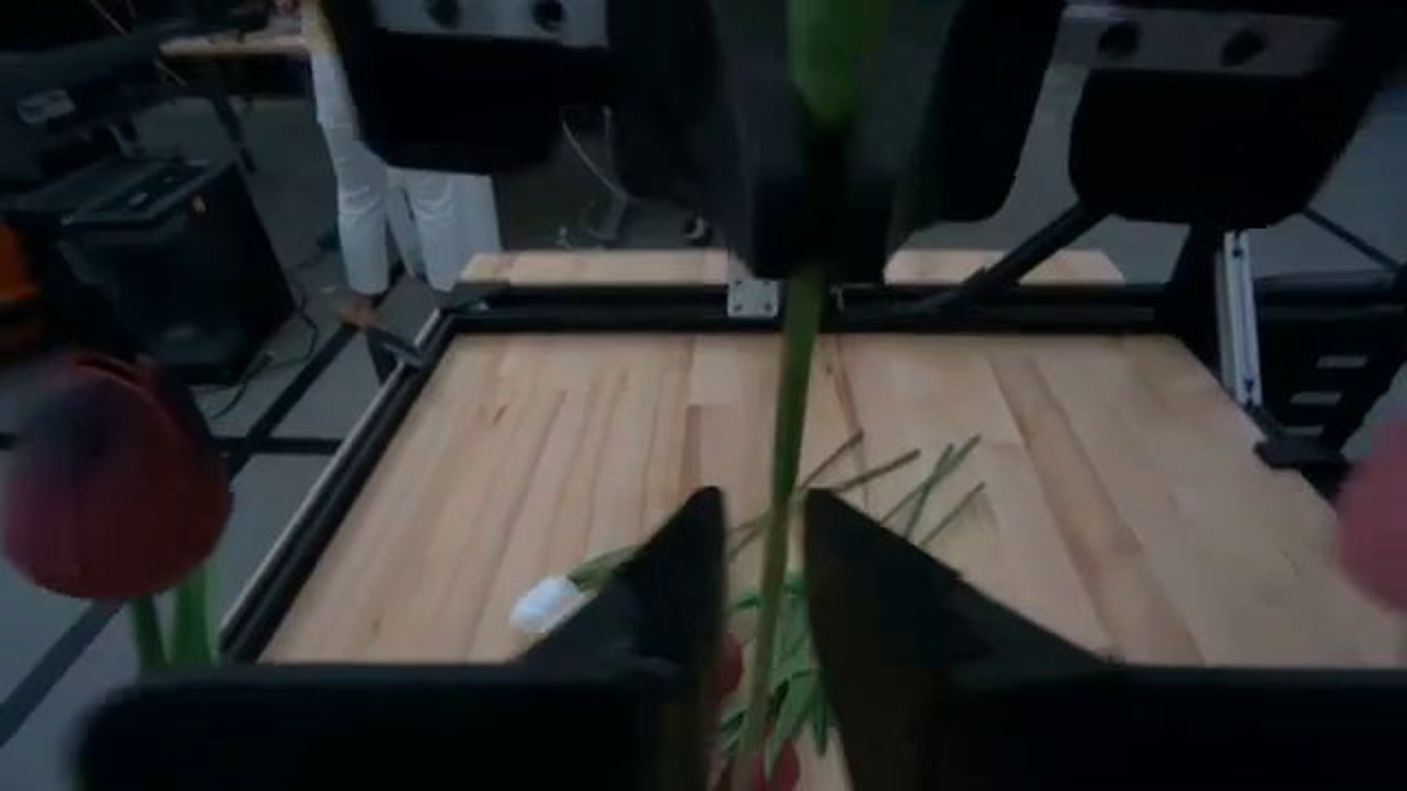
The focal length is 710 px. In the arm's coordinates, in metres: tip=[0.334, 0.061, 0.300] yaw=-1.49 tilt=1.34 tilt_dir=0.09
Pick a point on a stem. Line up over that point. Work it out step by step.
Stem: pixel (807, 282)
Spot straight below the gripper: (774, 525)
Offset right in the image: about 0.004 m
Offset up in the image: about -0.005 m, ignoring height (the point only appears above the landing spot because of the viewpoint)
Image right, in the arm's axes = (cos(yaw), sin(yaw)) = (cos(-1.49), sin(-1.49)) = (0.081, -0.997)
Image up, in the arm's axes = (-sin(yaw), cos(yaw)) = (0.997, 0.081)
Move = offset right * image right + offset up * image up = 0.004 * (0.081, -0.997) + (-0.005) * (0.997, 0.081) = (-0.005, -0.004) m
Target = tip + move = (0.334, 0.061) + (-0.005, -0.004) = (0.329, 0.057) m
Length of the move = sqrt((-0.005)^2 + (-0.004)^2) = 0.006 m
Lined up already (within 0.02 m)? 0.006 < 0.02, so yes
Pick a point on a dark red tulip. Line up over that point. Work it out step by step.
Dark red tulip: pixel (115, 484)
Spot straight below the gripper: (774, 525)
Offset right in the image: about -0.112 m
Offset up in the image: about 0.013 m
Image right, in the arm's axes = (cos(yaw), sin(yaw)) = (cos(-1.49), sin(-1.49)) = (0.081, -0.997)
Image up, in the arm's axes = (-sin(yaw), cos(yaw)) = (0.997, 0.081)
Move = offset right * image right + offset up * image up = -0.112 * (0.081, -0.997) + 0.013 * (0.997, 0.081) = (0.004, 0.113) m
Target = tip + move = (0.334, 0.061) + (0.004, 0.113) = (0.338, 0.174) m
Length of the move = sqrt(0.004^2 + 0.113^2) = 0.113 m
Lined up already (within 0.02 m)? 0.113 >= 0.02, so no
